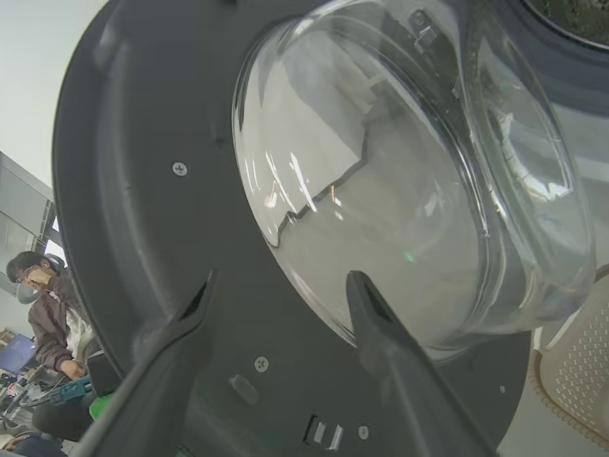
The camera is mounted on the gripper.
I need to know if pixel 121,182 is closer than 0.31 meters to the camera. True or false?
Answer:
True
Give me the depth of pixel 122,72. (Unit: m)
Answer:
0.146 meters or so.
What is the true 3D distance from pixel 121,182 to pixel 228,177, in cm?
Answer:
I'd say 5.5 centimeters.
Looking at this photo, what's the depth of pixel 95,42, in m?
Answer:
That's 0.143 meters.
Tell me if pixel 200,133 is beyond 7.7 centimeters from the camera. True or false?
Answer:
True
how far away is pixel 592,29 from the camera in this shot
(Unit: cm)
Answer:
I'd say 28.8 centimeters.
